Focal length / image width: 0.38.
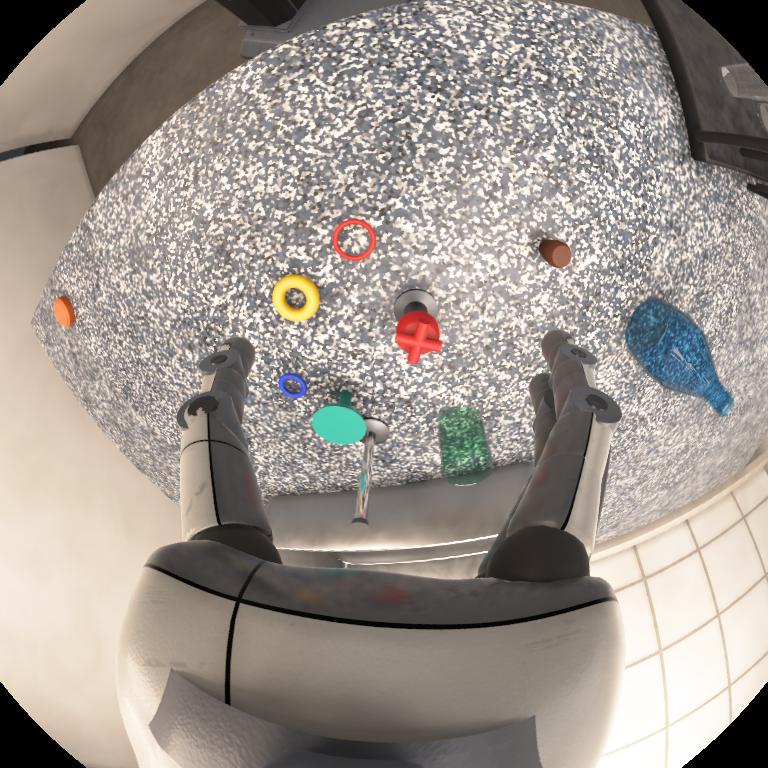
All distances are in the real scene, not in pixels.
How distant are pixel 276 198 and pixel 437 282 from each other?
0.676ft

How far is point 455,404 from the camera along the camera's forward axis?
42.4 centimetres

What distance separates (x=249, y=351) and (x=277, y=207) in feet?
0.775

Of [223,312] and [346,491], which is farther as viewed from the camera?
[346,491]

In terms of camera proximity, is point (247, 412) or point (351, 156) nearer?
point (351, 156)

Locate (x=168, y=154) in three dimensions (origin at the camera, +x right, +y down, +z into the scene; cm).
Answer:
(-26.6, -28.3, 21.0)

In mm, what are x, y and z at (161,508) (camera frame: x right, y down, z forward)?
(-1162, 650, 1122)

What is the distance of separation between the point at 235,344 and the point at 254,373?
1.042 feet

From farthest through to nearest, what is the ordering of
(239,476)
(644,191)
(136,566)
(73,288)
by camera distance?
(136,566) → (73,288) → (644,191) → (239,476)

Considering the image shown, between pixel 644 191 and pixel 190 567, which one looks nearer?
pixel 190 567

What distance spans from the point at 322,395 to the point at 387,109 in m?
0.380

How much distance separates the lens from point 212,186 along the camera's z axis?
24.6 centimetres

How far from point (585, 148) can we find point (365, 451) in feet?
1.624

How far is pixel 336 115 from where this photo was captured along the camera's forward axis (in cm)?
20.4

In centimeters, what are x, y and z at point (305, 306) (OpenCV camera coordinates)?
(-9.3, -9.1, 32.9)

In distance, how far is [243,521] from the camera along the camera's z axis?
52 millimetres

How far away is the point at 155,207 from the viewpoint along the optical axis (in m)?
0.252

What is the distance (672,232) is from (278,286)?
0.534 metres

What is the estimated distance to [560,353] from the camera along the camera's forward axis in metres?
0.094

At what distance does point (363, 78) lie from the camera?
6.94 inches

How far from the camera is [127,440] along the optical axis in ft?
1.906

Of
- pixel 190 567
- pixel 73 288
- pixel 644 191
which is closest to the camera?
pixel 190 567

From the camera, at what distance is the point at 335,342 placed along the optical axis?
37.2 centimetres
